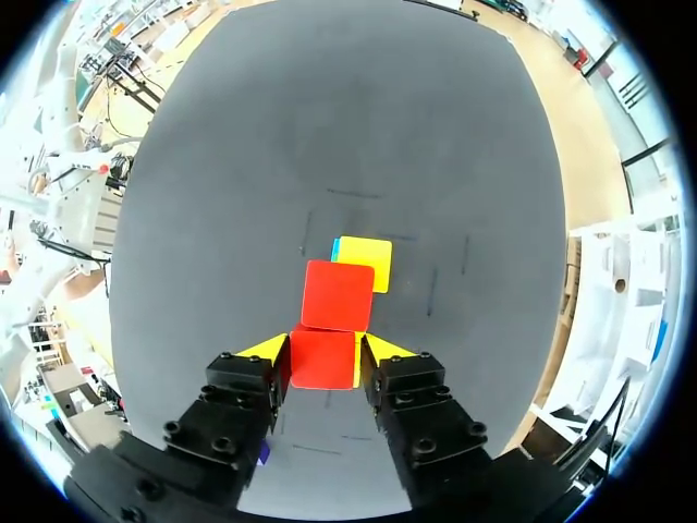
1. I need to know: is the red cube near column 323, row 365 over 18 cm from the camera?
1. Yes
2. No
2
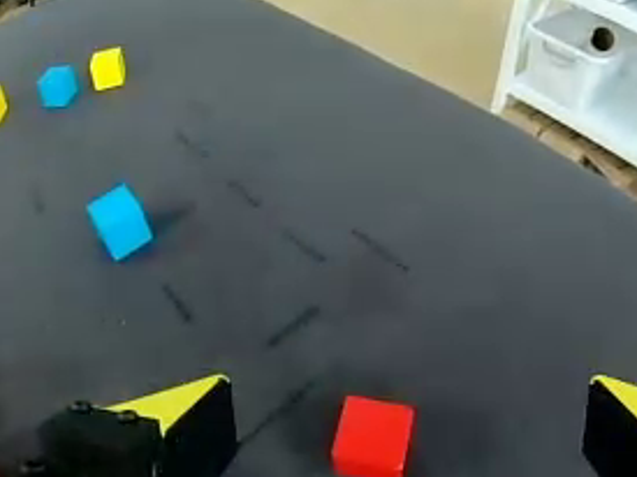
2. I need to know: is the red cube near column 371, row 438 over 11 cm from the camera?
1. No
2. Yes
2
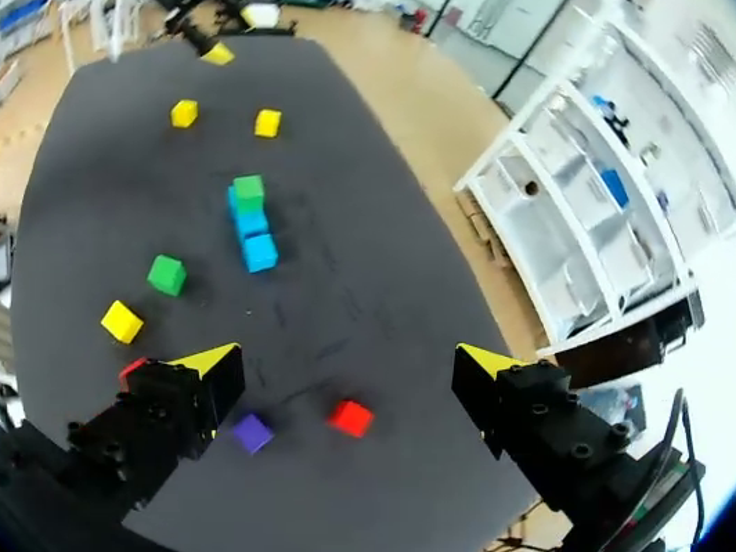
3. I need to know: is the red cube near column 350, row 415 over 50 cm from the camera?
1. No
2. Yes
1
